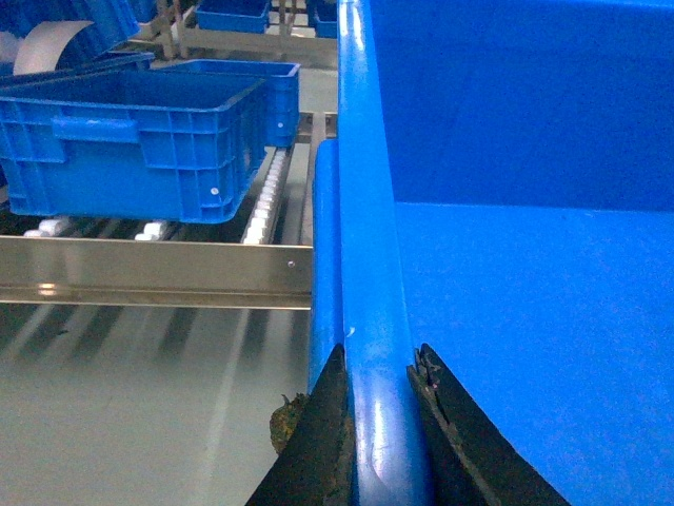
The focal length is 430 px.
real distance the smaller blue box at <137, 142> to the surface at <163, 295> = 0.224m.
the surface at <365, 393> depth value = 0.086m.
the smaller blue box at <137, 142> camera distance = 0.535m.
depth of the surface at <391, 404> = 0.085m.
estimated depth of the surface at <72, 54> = 0.930m.
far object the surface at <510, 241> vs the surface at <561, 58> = The surface at <510, 241>.
